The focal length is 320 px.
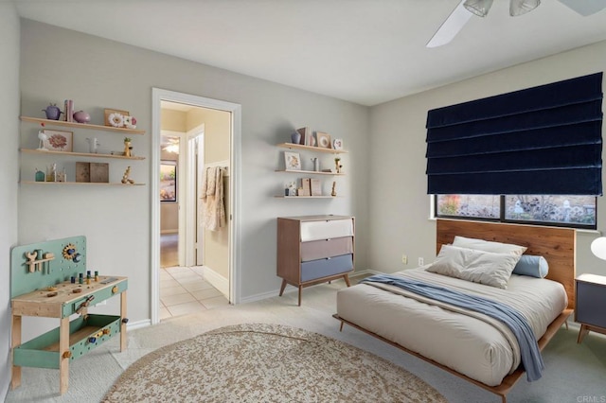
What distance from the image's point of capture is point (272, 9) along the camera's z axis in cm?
231

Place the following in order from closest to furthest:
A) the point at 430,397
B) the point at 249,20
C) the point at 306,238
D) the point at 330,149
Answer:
the point at 430,397 → the point at 249,20 → the point at 306,238 → the point at 330,149

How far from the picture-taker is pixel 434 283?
278 centimetres

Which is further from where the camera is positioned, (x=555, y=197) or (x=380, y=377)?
(x=555, y=197)

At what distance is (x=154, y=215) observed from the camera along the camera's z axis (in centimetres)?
302

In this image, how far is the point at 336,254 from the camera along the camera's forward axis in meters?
3.86

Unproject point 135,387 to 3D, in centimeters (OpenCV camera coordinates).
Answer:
(-109, 121, 206)

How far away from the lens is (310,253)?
3570 millimetres

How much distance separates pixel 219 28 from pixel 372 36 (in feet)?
4.23

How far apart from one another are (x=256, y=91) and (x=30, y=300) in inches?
110

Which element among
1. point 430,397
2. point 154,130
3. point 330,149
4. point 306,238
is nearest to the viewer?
point 430,397

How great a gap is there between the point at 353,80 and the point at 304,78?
598 mm

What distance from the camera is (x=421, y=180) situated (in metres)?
4.23

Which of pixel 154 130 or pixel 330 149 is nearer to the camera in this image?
pixel 154 130

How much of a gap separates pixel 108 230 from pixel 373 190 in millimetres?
3517

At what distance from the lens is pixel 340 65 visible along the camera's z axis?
11.0ft

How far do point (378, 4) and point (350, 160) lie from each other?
258 centimetres

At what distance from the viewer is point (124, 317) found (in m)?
2.51

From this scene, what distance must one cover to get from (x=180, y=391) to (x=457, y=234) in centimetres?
321

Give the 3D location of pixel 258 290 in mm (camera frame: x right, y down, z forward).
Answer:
(-523, 1063, 3762)

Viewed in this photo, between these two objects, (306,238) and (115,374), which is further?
(306,238)

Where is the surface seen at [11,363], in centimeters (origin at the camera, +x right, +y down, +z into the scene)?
(-189, 105, 205)

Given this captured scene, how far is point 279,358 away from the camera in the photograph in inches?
95.3
